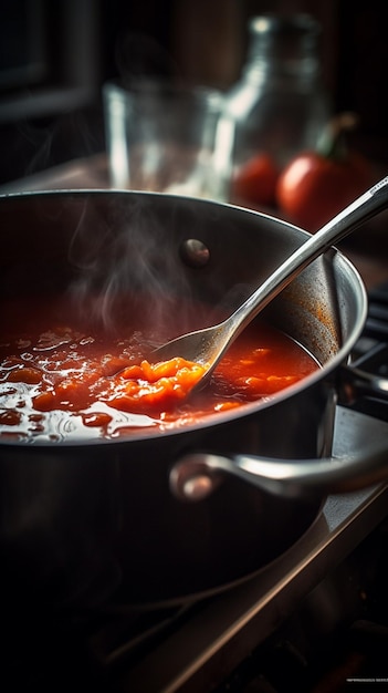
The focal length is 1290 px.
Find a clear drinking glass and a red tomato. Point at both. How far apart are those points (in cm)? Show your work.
Clear drinking glass: at (167, 138), depth ≈ 113.2 cm
Red tomato: at (321, 187), depth ≈ 105.2 cm
Offset in the image plane ≈ 13.8 cm
Depth offset = 113.2 − 105.2 = 8.0 cm
Straight-line distance = √(offset in the image plane² + depth offset²) = √(13.8² + 8.0²) = 16.0 cm
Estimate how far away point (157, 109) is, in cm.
112.5
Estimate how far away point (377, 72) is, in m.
1.31
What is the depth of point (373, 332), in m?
0.89
